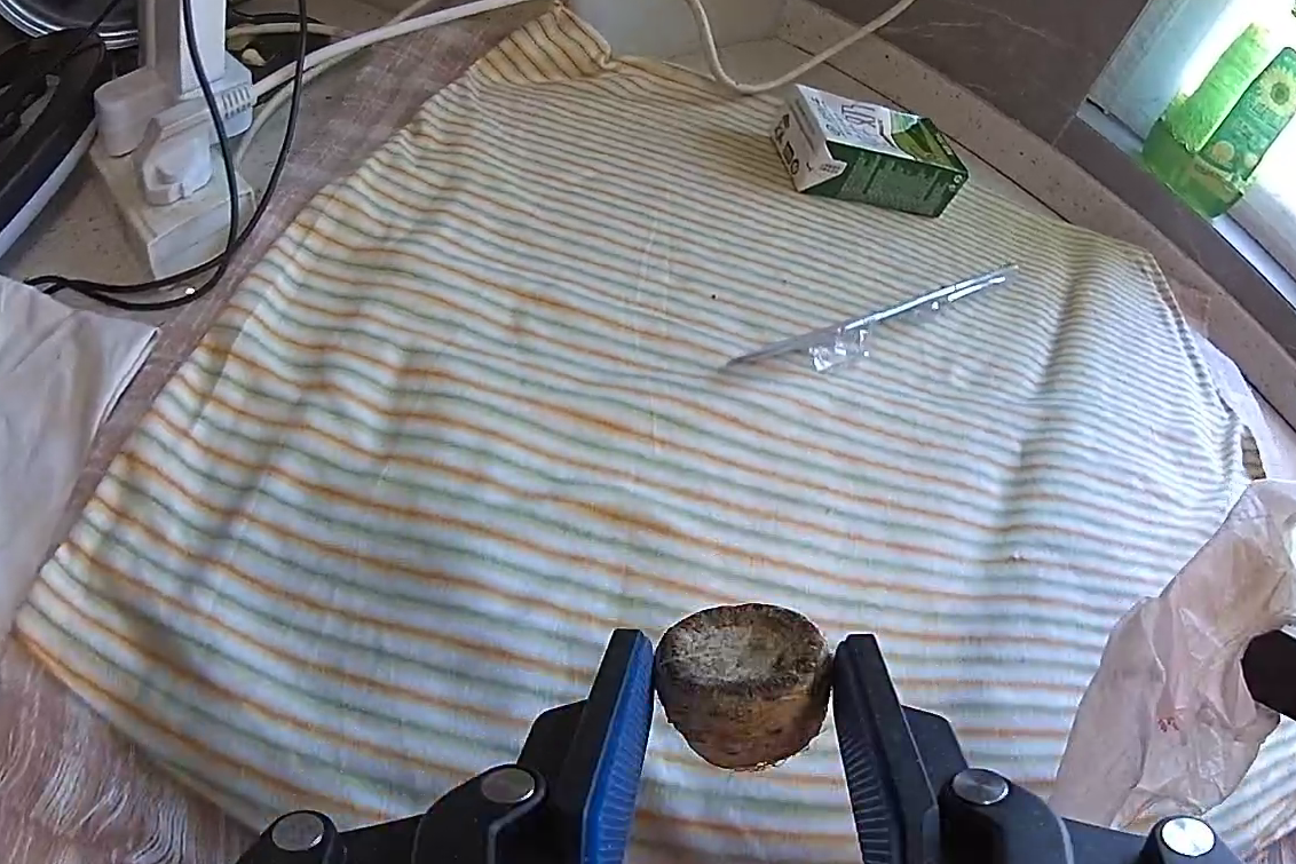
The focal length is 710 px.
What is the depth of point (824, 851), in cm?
18.0
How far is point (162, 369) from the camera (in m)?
0.186
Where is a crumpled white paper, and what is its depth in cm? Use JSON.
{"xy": [1210, 656], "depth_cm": 13.9}
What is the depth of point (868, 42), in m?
0.535
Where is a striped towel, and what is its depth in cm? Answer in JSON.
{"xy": [508, 436], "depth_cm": 22.1}
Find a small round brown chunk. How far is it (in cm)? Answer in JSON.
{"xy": [744, 700], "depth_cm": 10.2}
